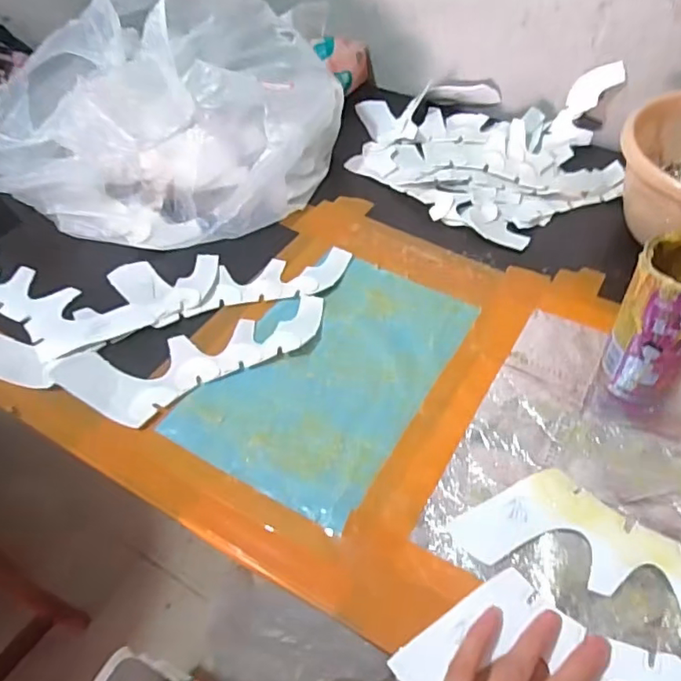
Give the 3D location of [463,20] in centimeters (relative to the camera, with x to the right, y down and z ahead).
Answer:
(14.1, -36.2, 65.2)

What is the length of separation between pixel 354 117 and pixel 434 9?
148 millimetres

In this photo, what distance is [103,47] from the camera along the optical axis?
59.1 centimetres

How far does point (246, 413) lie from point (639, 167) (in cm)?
39.3

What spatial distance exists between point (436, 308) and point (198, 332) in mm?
209

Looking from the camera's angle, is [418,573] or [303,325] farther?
[303,325]

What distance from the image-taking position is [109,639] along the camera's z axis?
107.9 centimetres

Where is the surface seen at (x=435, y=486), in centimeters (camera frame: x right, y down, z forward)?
(6.8, 10.5, 39.2)

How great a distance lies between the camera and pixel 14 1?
1.13 meters

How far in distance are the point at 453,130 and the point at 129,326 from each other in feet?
1.39

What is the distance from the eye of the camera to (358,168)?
2.094ft

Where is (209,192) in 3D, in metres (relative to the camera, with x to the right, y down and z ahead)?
(-0.127, -0.144, 0.580)

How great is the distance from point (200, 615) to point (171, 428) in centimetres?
74.4

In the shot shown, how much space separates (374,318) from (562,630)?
27.9cm

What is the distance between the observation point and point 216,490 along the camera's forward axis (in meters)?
0.40

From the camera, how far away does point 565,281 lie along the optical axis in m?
0.51

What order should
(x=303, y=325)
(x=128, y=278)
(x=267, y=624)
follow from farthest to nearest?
1. (x=267, y=624)
2. (x=128, y=278)
3. (x=303, y=325)

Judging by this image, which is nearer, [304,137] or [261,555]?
[261,555]

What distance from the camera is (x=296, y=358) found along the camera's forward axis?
477 millimetres

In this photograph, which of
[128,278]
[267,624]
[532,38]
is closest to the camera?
[128,278]

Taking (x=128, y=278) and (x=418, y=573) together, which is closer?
(x=418, y=573)

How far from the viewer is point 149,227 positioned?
585mm

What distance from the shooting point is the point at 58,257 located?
577mm
